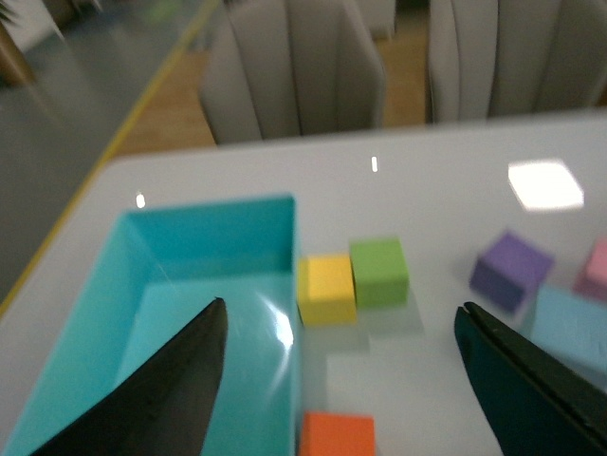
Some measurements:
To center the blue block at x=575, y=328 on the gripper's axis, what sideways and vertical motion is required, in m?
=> Right by 0.256 meters / down by 0.192 meters
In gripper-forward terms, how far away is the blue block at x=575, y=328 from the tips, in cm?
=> 19.2 centimeters
